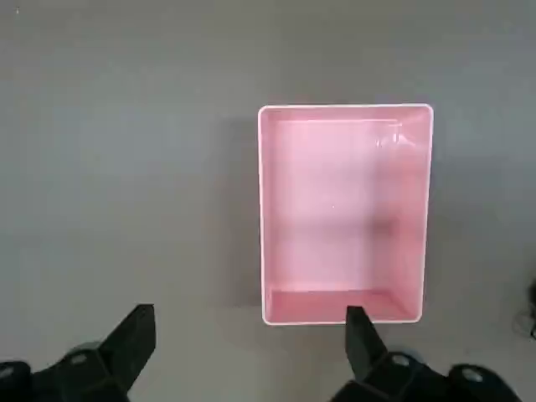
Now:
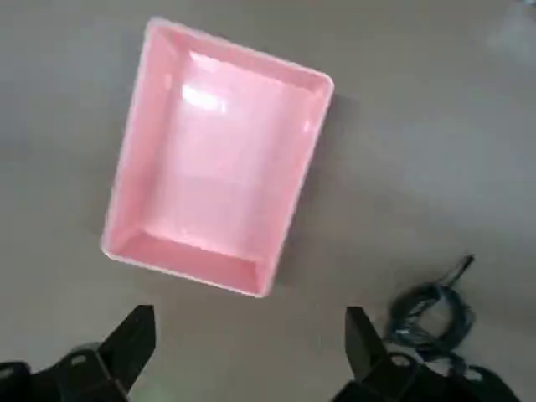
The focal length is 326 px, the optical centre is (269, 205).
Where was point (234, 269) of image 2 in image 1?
[377, 300]
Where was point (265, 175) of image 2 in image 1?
[377, 205]
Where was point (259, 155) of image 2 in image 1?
[366, 189]
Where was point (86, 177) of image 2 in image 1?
[217, 257]
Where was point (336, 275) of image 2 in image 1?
[467, 277]
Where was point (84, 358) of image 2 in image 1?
on the gripper
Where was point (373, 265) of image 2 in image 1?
[500, 256]
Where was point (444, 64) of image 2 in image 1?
[517, 52]
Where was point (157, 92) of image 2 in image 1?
[264, 164]
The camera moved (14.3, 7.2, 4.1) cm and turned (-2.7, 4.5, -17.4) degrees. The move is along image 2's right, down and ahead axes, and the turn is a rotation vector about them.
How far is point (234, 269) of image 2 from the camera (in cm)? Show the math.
In image 1: (377, 300)
Lens distortion: small
With the camera's turn undone = (377, 300) rotated by (2.7, -4.5, 17.4) degrees = (319, 305)
Parallax in x = 319 - 234 = 85 px
Pixels from centre = 319 - 269 = 50 px
Depth = (focal length * move right - pixels from centre * move ahead) / parallax = (326 * 14.3 - 50 * 4.1) / 85 = (4661.8 - 205) / 85 = 4456.8 / 85 = 52.4 cm
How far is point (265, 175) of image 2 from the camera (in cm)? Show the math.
In image 1: (377, 205)
Lens distortion: small
With the camera's turn undone = (377, 205) rotated by (2.7, -4.5, 17.4) degrees = (347, 218)
Parallax in x = 347 - 265 = 82 px
Pixels from centre = 347 - 269 = 78 px
Depth = (focal length * move right - pixels from centre * move ahead) / parallax = (326 * 14.3 - 78 * 4.1) / 82 = (4661.8 - 319.8) / 82 = 4342 / 82 = 53.0 cm
